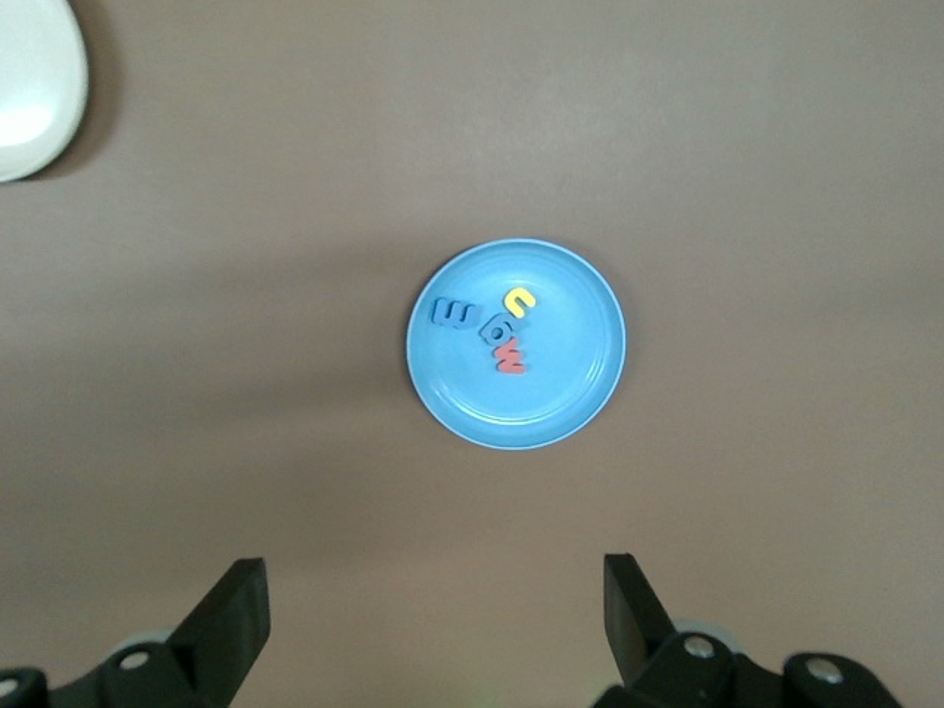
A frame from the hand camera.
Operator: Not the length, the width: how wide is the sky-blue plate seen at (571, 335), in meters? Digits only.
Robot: 0.198
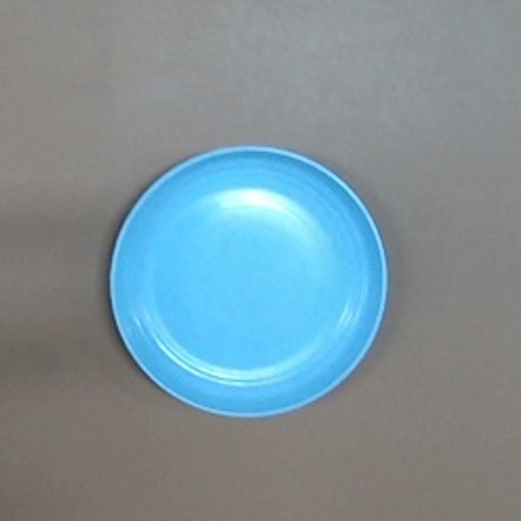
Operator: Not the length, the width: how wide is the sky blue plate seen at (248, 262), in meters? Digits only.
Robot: 0.198
